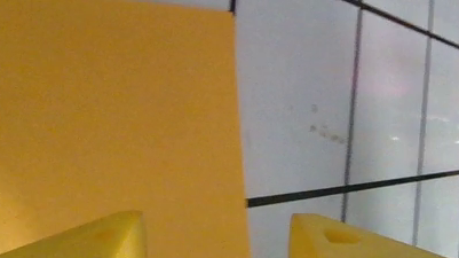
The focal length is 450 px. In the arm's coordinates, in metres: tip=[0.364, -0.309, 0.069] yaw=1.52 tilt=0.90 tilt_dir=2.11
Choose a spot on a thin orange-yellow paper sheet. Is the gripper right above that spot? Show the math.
Thin orange-yellow paper sheet: pixel (103, 98)
Going straight down, the gripper lands at: (76, 183)
Gap right in the image: about 0.009 m
Gap up in the image: about 0.024 m
Image right, in the arm's axes = (cos(yaw), sin(yaw)) = (cos(1.52), sin(1.52)) = (0.051, 0.999)
Image up, in the arm's axes = (-sin(yaw), cos(yaw)) = (-0.999, 0.051)
Move = gap right * image right + gap up * image up = 0.009 * (0.051, 0.999) + 0.024 * (-0.999, 0.051) = (-0.024, 0.010) m
Target = tip + move = (0.364, -0.309) + (-0.024, 0.010) = (0.340, -0.299) m
Length of the move = sqrt((-0.024)^2 + 0.010^2) = 0.026 m
Lined up (within 0.02 m)? 0.026 >= 0.02, so no
